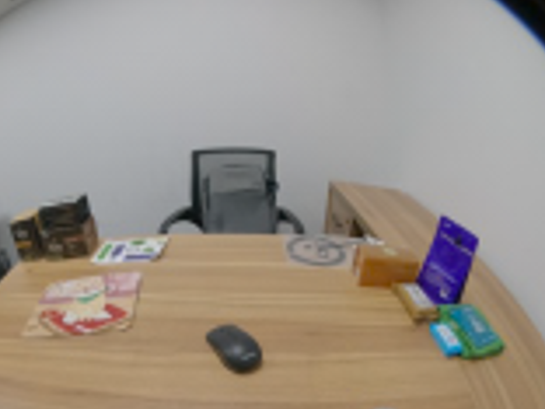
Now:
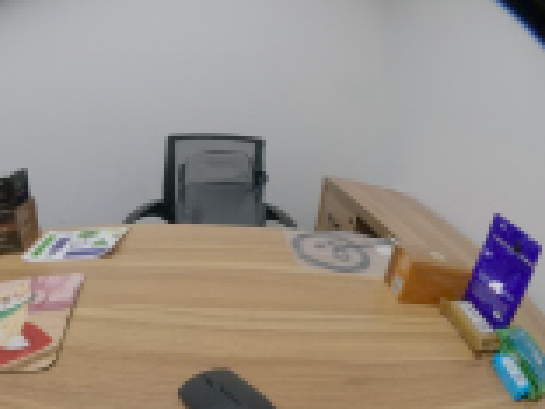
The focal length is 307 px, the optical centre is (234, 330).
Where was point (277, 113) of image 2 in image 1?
[287, 123]
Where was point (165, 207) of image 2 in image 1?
[194, 214]
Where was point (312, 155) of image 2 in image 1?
[321, 159]
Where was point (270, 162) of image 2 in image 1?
[281, 170]
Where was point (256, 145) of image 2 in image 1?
[268, 155]
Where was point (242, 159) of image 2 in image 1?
[256, 171]
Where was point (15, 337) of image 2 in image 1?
[100, 312]
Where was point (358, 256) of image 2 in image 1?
[335, 254]
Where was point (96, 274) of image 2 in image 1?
[150, 272]
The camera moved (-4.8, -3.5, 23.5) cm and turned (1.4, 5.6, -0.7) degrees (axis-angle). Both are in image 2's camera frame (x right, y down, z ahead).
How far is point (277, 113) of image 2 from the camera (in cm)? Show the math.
Same point in image 1: (287, 123)
Lens distortion: too large to triangulate
Depth by eye: about 131.6 cm
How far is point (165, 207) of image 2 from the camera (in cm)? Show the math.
Same point in image 1: (194, 214)
Lens distortion: too large to triangulate
Depth by eye: about 120.1 cm
